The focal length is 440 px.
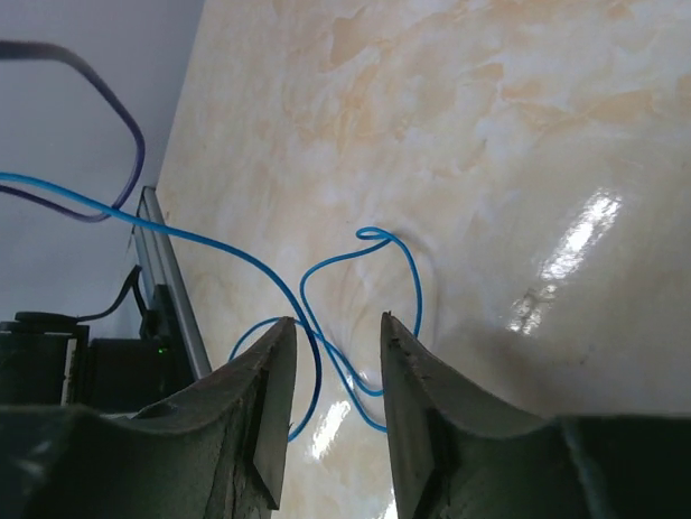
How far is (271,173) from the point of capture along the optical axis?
283 millimetres

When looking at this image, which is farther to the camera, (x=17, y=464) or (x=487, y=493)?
(x=487, y=493)

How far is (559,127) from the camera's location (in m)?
0.128

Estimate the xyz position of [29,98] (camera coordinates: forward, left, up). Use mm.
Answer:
(489, 351, 179)

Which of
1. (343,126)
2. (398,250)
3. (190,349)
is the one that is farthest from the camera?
(190,349)

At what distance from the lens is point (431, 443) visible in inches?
2.72

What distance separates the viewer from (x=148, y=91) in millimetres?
539

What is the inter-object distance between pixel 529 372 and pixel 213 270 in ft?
0.901

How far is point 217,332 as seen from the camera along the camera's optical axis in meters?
0.328

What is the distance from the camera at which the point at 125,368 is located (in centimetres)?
34.7

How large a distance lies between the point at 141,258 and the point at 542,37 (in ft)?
1.673

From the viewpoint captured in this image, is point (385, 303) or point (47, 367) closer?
point (385, 303)

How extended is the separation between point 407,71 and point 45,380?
0.306m

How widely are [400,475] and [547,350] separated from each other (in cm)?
5.4

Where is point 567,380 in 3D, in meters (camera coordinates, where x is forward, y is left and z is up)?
(0.117, -0.060, -0.033)

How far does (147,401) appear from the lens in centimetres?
35.3

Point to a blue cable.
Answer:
(301, 286)

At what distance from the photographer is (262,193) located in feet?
0.955
